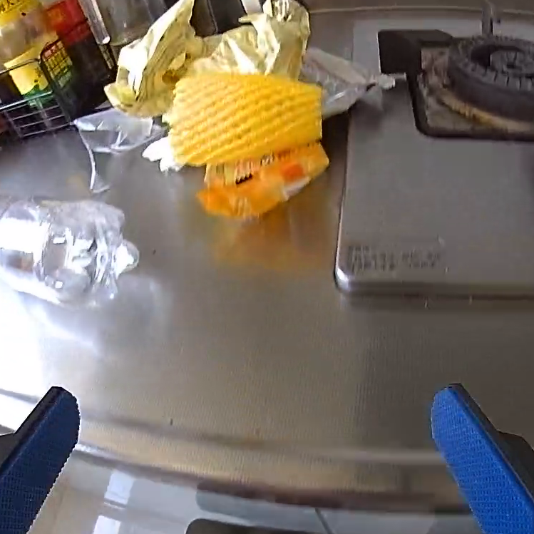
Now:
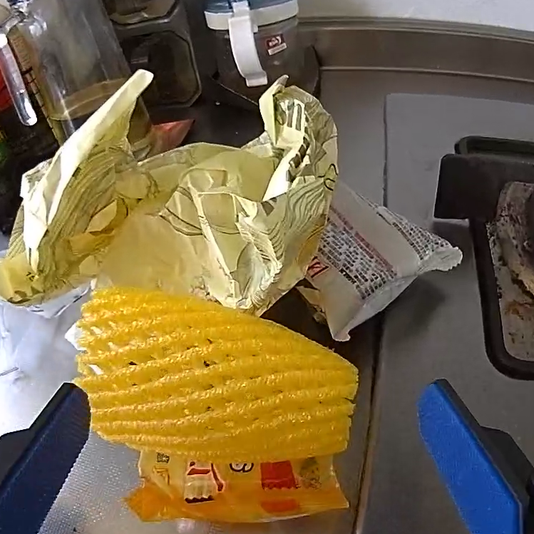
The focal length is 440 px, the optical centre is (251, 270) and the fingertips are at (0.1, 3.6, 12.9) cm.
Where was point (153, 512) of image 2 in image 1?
[216, 207]
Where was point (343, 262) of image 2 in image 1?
[318, 81]
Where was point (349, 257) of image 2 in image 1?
[322, 79]
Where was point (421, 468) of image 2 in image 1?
[380, 184]
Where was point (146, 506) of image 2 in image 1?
[211, 203]
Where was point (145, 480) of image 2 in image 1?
[210, 183]
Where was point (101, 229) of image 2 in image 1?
[176, 68]
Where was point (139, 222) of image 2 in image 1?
[198, 64]
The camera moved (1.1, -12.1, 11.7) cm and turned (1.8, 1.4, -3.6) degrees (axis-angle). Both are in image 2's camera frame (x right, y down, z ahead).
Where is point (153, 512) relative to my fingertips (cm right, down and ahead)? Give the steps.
In image 1: (216, 207)
Lens distortion: too large to triangulate
Estimated depth ≈ 14.0 cm
Right of the camera ≈ -3.6 cm
Down from the camera ≈ 8.8 cm
Offset = (right, down, depth) - fingertips = (-3.6, 8.8, 14.0) - (0.1, 3.6, 12.9) = (-3.7, 5.2, 1.1) cm
Would the fingertips close on that exact spot? no
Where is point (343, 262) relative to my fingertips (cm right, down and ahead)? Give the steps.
In image 1: (318, 81)
Lens distortion: too large to triangulate
Estimated depth ≈ 18.6 cm
Right of the camera = (x - centre x) · depth / focal length = (343 - 251) · 18.6 / 440 = 3.9 cm
Down from the camera = (y - centre y) · depth / focal length = (262 - 270) · 18.6 / 440 = -0.3 cm
Offset = (right, down, depth) - fingertips = (3.9, -0.3, 18.6) - (0.1, 3.6, 12.9) = (3.8, -3.9, 5.7) cm
Would the fingertips close on that exact spot? no
